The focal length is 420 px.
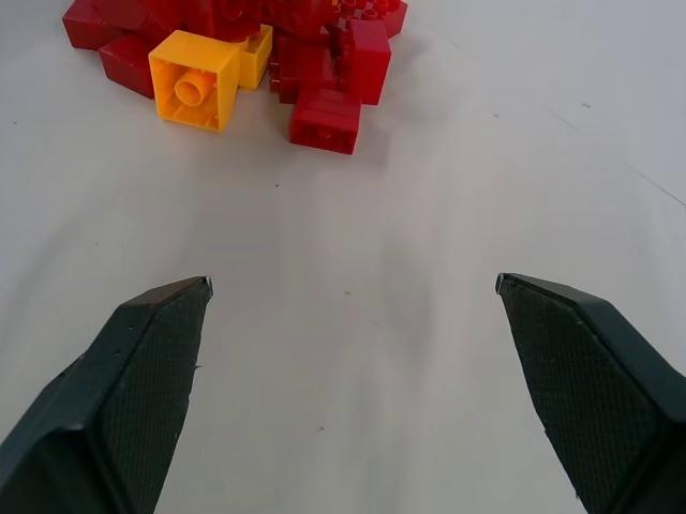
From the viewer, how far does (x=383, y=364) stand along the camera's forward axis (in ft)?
0.480

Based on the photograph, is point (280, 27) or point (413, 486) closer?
point (413, 486)

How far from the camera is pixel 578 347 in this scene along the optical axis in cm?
7.2

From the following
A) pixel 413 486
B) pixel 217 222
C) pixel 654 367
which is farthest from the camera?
pixel 217 222

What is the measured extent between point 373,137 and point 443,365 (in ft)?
0.378

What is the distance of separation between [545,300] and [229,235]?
11.5 centimetres

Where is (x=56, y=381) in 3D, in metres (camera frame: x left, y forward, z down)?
(0.041, 0.061, 0.018)

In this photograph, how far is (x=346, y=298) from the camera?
156 millimetres

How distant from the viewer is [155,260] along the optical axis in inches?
5.91

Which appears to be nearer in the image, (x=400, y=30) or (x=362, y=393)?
(x=362, y=393)

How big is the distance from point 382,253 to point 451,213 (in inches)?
1.74

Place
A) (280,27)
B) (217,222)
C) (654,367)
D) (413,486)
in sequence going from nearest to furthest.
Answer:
(654,367)
(413,486)
(217,222)
(280,27)

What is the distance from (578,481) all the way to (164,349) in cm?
7.5

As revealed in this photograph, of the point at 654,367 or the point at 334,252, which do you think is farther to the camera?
the point at 334,252

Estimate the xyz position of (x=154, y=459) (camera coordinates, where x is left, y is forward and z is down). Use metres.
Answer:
(0.030, 0.070, 0.034)

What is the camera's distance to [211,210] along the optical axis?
0.168 meters

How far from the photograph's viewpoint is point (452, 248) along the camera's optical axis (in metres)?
0.181

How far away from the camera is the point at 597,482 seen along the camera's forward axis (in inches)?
2.63

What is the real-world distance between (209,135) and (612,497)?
185mm

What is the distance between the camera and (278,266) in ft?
0.518

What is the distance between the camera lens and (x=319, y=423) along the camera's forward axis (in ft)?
0.431

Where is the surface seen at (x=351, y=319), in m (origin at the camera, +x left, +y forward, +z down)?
(-0.005, 0.153, 0.023)

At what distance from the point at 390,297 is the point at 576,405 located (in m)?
0.092
